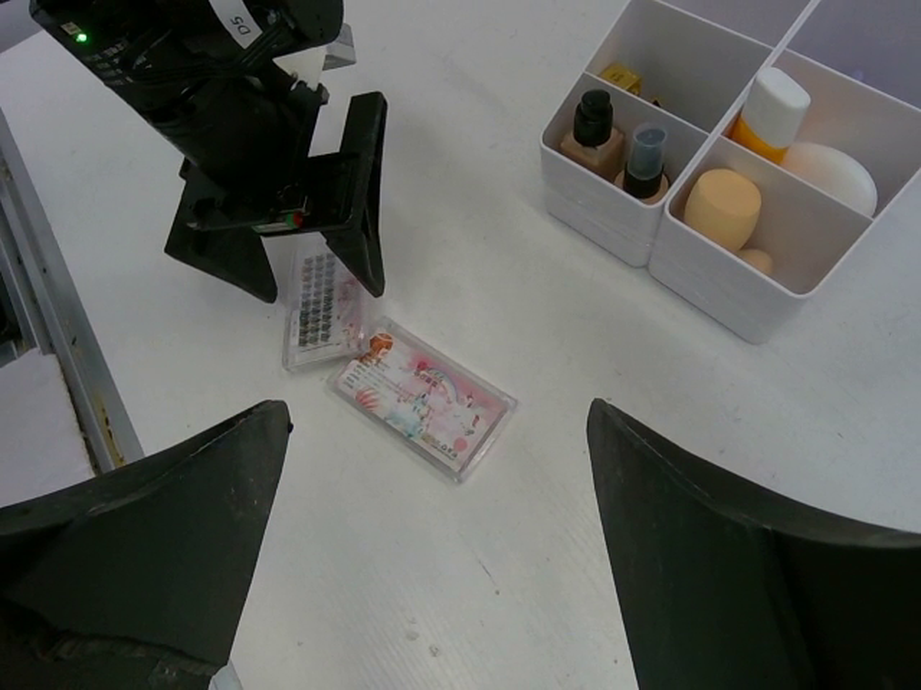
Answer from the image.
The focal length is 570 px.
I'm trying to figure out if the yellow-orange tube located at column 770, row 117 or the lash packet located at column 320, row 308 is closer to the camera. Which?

The yellow-orange tube

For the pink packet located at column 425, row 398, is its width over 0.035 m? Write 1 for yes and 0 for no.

1

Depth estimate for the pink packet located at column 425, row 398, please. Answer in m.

0.366 m

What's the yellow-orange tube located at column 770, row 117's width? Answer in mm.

32 mm

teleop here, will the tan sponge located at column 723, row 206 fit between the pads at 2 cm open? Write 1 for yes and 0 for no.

0

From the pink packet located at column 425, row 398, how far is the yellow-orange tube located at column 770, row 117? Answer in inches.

9.9 in

